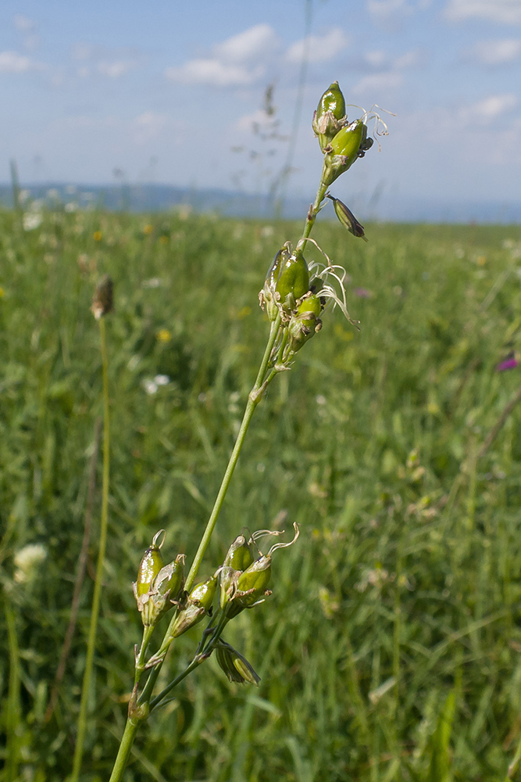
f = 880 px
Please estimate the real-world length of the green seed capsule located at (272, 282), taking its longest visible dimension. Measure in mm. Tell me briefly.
Around 12 millimeters, longest side.
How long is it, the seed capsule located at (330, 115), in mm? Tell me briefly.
Maybe 11 millimeters.
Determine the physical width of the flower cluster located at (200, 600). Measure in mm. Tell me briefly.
Roughly 28 millimeters.
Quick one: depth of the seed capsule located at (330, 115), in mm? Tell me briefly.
About 142 millimeters.
